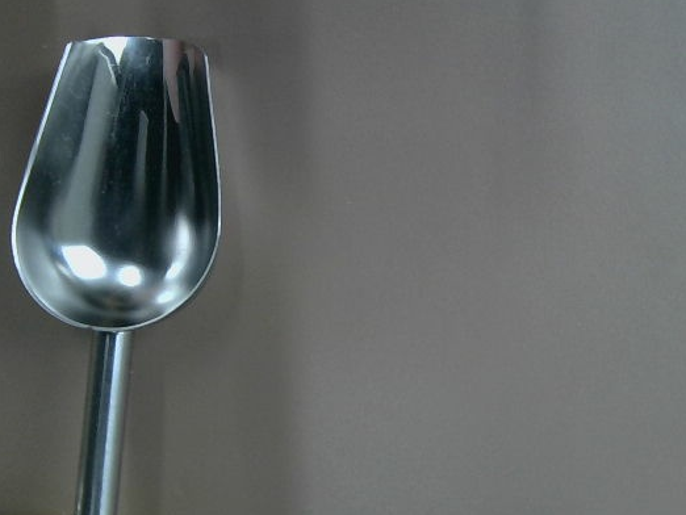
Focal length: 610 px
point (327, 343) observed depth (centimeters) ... 32.8
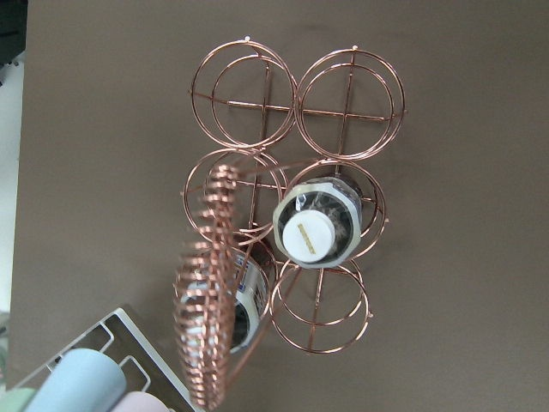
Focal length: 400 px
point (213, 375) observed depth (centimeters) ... 21.5
